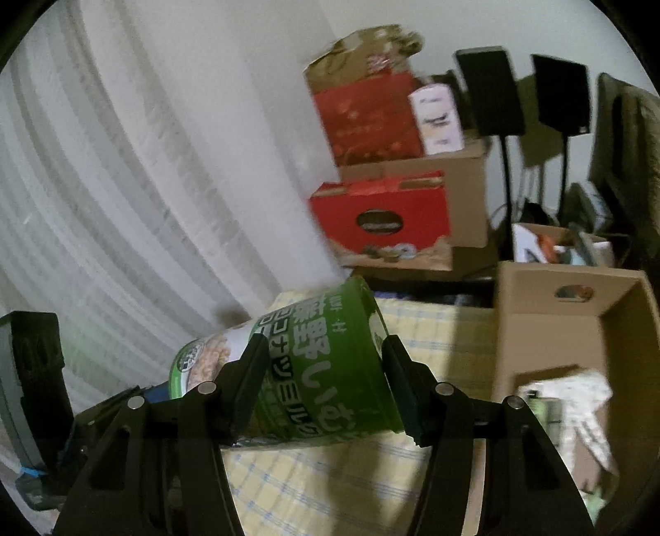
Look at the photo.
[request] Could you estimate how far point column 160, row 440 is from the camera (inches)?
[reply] about 2.2 inches
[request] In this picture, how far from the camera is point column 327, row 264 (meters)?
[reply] about 0.666 meters
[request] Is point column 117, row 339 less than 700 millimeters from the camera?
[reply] yes
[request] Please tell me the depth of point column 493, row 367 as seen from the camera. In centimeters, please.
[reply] about 22.7 centimeters
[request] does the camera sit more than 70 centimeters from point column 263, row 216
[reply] no
